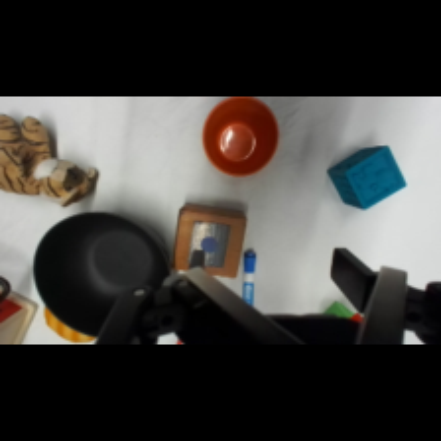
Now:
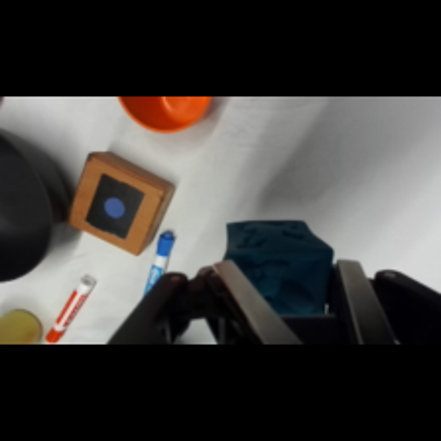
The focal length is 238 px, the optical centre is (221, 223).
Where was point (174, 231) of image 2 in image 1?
[253, 249]
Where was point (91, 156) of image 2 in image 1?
[182, 210]
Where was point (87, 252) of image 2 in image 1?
hidden
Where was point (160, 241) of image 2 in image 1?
[245, 260]
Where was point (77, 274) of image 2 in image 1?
hidden
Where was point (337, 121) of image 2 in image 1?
[362, 122]
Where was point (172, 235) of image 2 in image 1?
[253, 253]
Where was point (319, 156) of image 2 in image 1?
[356, 153]
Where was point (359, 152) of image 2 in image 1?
[386, 140]
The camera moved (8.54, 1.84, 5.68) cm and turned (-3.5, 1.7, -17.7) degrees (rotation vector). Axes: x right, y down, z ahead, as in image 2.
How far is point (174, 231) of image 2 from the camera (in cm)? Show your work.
Same point in image 1: (253, 249)
Lens distortion: small
Corrected for the turn = (253, 249) rotated by (3.5, -1.7, 17.7) degrees = (239, 242)
Disparity in x = 239 − 174 = 65 px
Pixels from centre = 239 − 221 = 18 px
Depth = (focal length × move right − pixels from centre × move ahead) / disparity = (238 × 8.54 − 18 × 5.68) / 65 = (2032.52 − 102.24) / 65 = 1930.28 / 65 = 29.7 cm
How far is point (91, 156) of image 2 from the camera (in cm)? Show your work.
Same point in image 1: (182, 210)
Lens distortion: small
Corrected for the turn = (182, 210) rotated by (3.5, -1.7, 17.7) degrees = (183, 183)
Disparity in x = 183 − 91 = 92 px
Pixels from centre = 183 − 221 = -38 px
Depth = (focal length × move right − pixels from centre × move ahead) / disparity = (238 × 8.54 − (-38) × 5.68) / 92 = (2032.52 − (-215.84)) / 92 = 2248.36 / 92 = 24.4 cm
